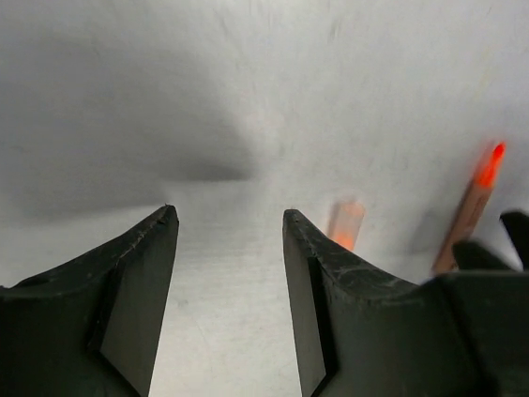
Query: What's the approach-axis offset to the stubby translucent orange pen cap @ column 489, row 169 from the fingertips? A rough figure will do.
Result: About 5 cm along the axis.
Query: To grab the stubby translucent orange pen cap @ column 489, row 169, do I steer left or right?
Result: Should be right.
